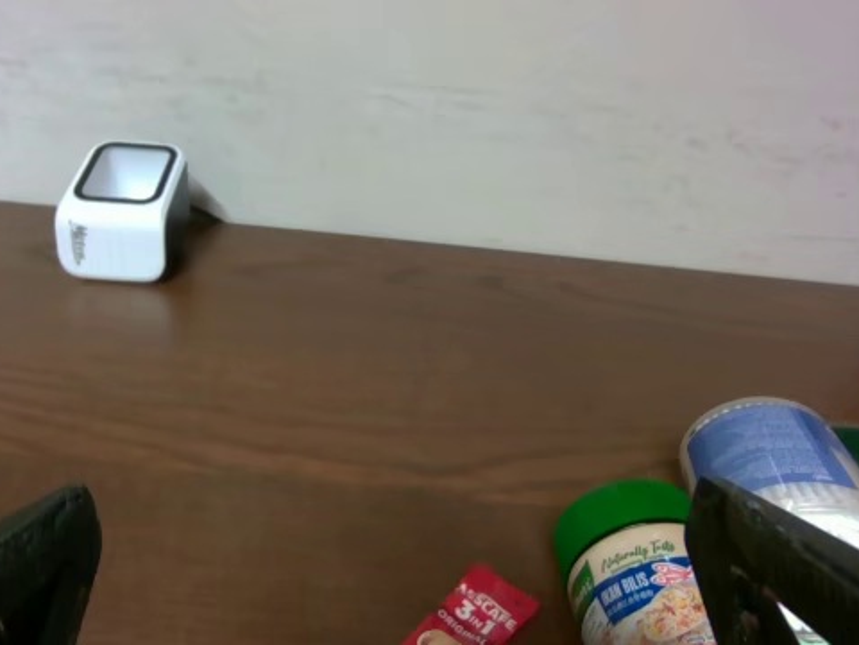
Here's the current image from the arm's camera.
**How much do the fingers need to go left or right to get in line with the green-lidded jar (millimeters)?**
right 93

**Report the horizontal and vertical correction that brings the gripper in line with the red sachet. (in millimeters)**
right 45 and down 152

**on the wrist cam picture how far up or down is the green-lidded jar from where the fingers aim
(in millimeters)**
down 104

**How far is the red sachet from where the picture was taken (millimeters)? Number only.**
256

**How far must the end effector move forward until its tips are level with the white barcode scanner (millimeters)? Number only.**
384

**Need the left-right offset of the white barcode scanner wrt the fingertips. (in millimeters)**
left 209

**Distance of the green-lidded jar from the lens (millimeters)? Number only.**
227

